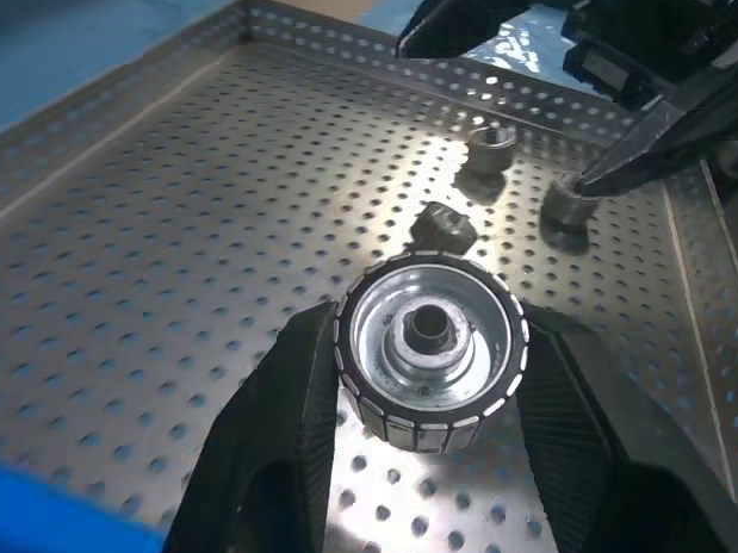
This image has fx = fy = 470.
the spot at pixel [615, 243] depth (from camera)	321 mm
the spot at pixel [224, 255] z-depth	272 mm
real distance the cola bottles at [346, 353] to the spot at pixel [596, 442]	no cola bottles visible
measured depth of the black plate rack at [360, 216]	not in the image
